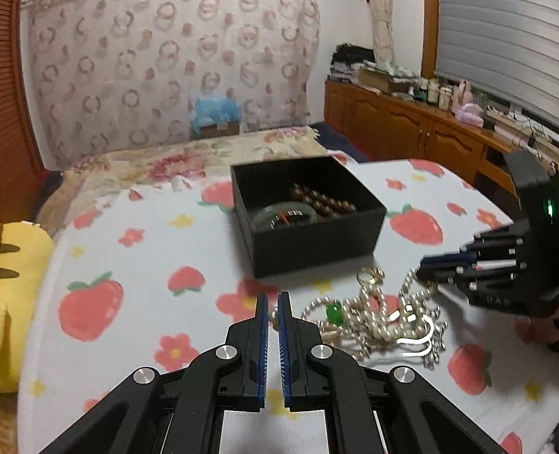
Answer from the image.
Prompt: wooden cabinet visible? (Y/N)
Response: Y

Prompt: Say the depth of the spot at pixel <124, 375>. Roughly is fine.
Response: 153mm

